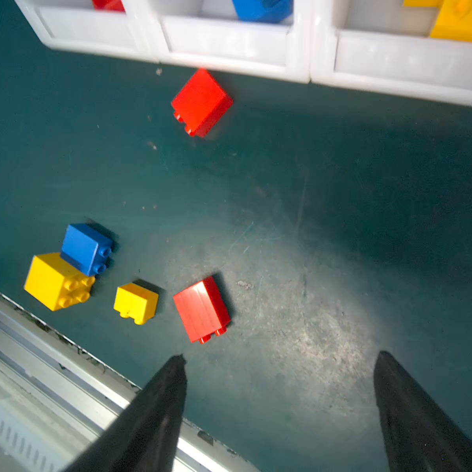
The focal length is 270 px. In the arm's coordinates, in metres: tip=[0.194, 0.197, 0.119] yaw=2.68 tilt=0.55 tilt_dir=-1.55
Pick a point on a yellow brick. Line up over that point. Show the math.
Yellow brick: pixel (58, 286)
Where the gripper would land: (310, 293)
Gap right in the image ~ -0.213 m
Gap up in the image ~ 0.001 m
Image right, in the arm's axes = (cos(yaw), sin(yaw)) = (cos(2.68), sin(2.68)) = (-0.895, 0.445)
Image up, in the arm's axes = (-sin(yaw), cos(yaw)) = (-0.445, -0.895)
Move = gap right * image right + gap up * image up = -0.213 * (-0.895, 0.445) + 0.001 * (-0.445, -0.895) = (0.190, -0.096) m
Goal = tip + move = (0.194, 0.197) + (0.190, -0.096) = (0.384, 0.101) m
Distance to move = sqrt(0.190**2 + (-0.096)**2) = 0.213 m
Lined up before the move (within 0.02 m)? 0.213 >= 0.02, so no
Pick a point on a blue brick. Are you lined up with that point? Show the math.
Blue brick: pixel (87, 248)
Where the gripper would land: (310, 293)
Gap right in the image ~ -0.199 m
Gap up in the image ~ 0.030 m
Image right, in the arm's axes = (cos(yaw), sin(yaw)) = (cos(2.68), sin(2.68)) = (-0.895, 0.445)
Image up, in the arm's axes = (-sin(yaw), cos(yaw)) = (-0.445, -0.895)
Move = gap right * image right + gap up * image up = -0.199 * (-0.895, 0.445) + 0.030 * (-0.445, -0.895) = (0.165, -0.115) m
Goal = tip + move = (0.194, 0.197) + (0.165, -0.115) = (0.359, 0.082) m
Distance to move = sqrt(0.165**2 + (-0.115)**2) = 0.201 m
Lined up (within 0.02 m)? 0.201 >= 0.02, so no
